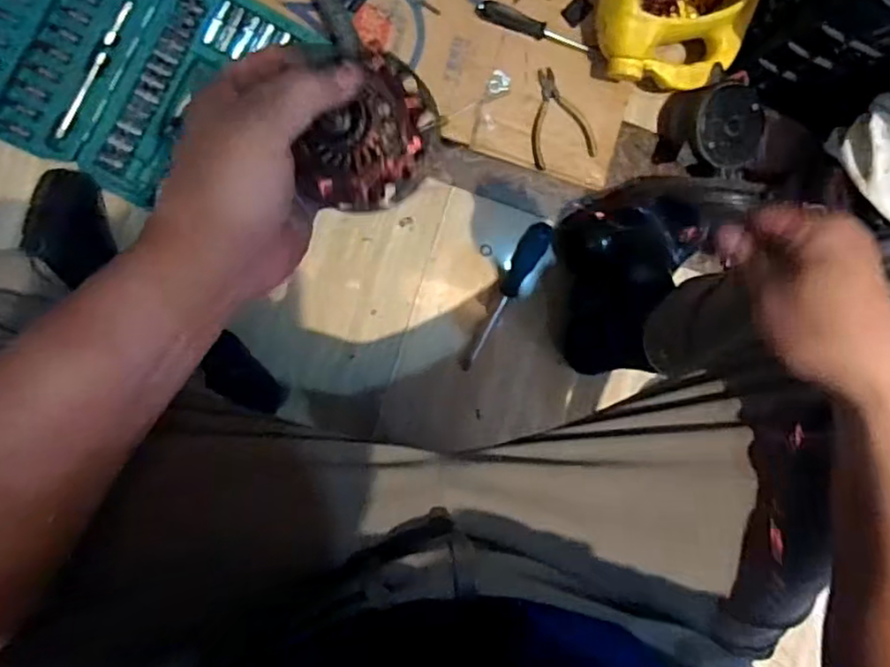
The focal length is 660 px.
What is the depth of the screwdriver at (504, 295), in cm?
79.5
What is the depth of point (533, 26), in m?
0.783
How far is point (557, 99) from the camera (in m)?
0.798
